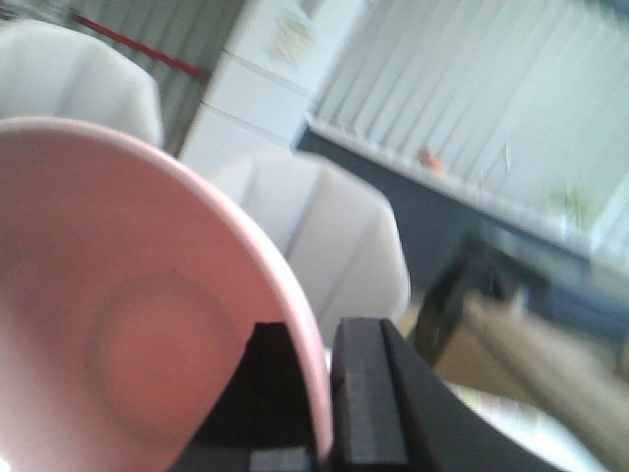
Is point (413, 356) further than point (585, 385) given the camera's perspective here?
No

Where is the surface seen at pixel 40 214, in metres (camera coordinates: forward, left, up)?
(0.138, 0.076, 0.003)

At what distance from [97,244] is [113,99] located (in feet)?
4.232

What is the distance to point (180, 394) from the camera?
0.154 meters

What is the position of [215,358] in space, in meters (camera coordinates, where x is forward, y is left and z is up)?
(0.152, 0.030, -0.042)

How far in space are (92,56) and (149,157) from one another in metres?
1.385

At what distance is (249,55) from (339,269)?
218.7 cm

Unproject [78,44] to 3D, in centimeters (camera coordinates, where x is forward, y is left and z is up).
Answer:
(128.1, 61.3, 47.1)

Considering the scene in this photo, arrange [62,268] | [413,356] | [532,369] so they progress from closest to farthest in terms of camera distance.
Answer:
1. [413,356]
2. [62,268]
3. [532,369]

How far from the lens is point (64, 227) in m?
0.143

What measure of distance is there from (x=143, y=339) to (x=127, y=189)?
5.4 cm

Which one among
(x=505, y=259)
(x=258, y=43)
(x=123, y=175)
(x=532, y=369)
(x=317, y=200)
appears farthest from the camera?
(x=258, y=43)

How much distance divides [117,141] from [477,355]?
1.401 meters

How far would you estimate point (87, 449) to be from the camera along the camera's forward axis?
5.87 inches

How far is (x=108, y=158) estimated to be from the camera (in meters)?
0.120

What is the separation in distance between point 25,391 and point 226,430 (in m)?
0.107

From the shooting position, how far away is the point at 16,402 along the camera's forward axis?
0.484ft

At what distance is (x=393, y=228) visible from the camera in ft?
3.302

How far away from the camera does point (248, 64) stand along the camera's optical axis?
2.858m

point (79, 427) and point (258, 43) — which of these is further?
point (258, 43)

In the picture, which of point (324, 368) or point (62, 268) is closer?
point (324, 368)

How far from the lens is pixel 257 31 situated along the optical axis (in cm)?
282.0

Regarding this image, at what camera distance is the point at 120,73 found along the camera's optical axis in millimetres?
1318
